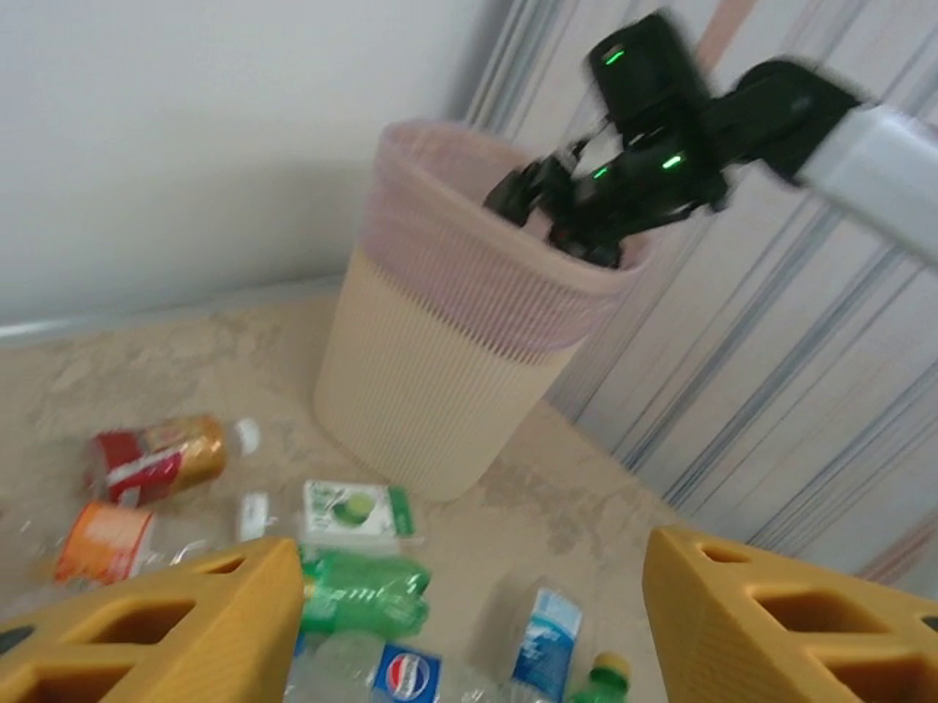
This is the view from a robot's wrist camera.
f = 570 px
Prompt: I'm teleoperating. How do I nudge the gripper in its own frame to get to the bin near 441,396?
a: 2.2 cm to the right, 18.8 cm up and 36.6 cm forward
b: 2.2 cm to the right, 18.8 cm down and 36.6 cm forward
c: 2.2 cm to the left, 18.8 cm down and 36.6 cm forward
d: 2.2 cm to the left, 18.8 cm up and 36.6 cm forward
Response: c

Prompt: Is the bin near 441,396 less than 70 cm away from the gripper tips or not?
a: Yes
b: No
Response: a

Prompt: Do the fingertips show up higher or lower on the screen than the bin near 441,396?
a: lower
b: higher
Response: a

